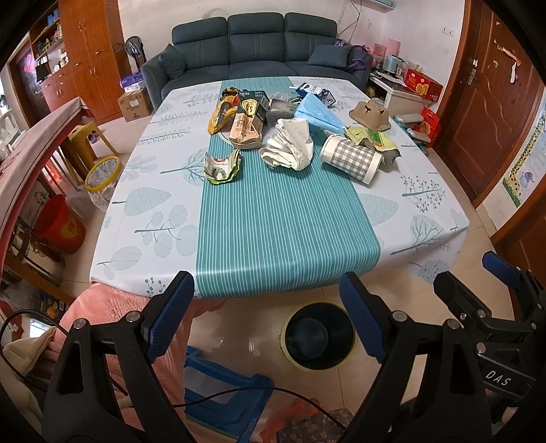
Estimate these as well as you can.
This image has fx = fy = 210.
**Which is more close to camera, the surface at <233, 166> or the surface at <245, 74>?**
the surface at <233, 166>

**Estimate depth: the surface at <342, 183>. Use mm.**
roughly 344 millimetres

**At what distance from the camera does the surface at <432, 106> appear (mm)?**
roughly 1592 millimetres

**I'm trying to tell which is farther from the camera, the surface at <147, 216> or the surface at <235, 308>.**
the surface at <235, 308>

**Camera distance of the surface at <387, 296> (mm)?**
roughly 945 millimetres

